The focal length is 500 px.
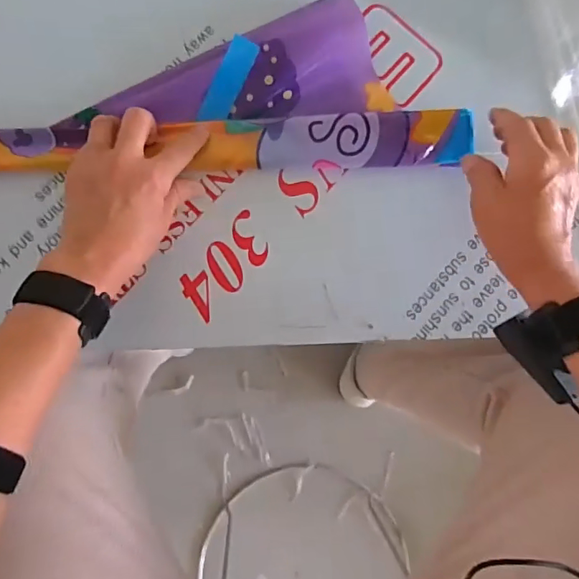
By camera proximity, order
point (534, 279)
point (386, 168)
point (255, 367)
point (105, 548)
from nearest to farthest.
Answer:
point (534, 279)
point (105, 548)
point (386, 168)
point (255, 367)

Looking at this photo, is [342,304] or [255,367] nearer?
[342,304]

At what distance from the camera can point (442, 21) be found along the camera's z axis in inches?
18.44

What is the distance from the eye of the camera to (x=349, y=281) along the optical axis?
1.485 ft

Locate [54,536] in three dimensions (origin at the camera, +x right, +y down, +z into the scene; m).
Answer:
(-0.177, 0.183, 0.393)

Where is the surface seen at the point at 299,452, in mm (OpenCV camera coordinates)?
(15, 270, 886)

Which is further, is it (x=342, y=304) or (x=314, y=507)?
(x=314, y=507)

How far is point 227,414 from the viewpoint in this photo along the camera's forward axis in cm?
87.7

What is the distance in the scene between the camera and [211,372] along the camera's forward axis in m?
0.882

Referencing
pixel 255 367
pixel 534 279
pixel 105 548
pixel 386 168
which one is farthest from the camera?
pixel 255 367

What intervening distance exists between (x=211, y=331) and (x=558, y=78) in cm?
39.9

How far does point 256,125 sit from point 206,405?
565mm

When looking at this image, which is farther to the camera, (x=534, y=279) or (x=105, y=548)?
(x=105, y=548)

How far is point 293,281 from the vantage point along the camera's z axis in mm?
452

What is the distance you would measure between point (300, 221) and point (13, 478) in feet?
0.934

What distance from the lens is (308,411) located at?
893mm

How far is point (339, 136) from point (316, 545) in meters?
0.708

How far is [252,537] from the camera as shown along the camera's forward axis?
89.3 cm

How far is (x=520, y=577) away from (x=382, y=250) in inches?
10.40

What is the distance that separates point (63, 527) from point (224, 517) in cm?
50.3

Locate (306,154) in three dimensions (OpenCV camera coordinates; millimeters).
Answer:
(14, -123, 443)

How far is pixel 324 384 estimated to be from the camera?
89.3cm

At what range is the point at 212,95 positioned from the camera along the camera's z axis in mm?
439
